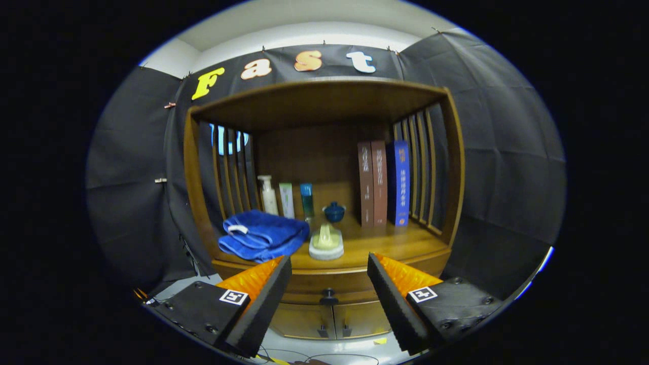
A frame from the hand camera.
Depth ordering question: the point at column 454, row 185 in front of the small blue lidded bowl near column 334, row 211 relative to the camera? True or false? True.
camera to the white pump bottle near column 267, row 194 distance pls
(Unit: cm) That's 52.5 centimeters.
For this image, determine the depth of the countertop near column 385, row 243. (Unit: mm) Depth: 357 millimeters.
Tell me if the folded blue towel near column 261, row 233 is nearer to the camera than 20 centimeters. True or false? False.
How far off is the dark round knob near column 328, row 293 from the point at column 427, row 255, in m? I'd say 0.218 meters.
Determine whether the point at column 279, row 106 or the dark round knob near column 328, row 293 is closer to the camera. That would be the dark round knob near column 328, row 293.
